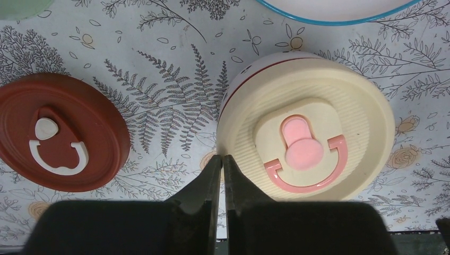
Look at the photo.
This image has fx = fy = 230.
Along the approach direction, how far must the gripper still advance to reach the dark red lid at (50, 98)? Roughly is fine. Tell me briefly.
The dark red lid is 5 centimetres ahead.
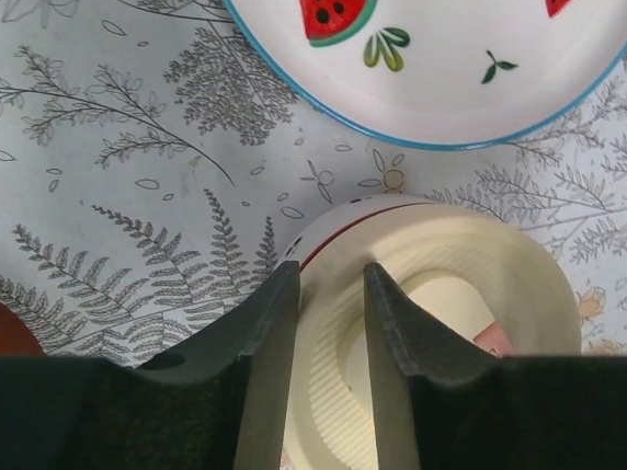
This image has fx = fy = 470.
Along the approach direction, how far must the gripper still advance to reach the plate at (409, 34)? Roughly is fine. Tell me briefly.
The plate at (409, 34) is 10 centimetres ahead.
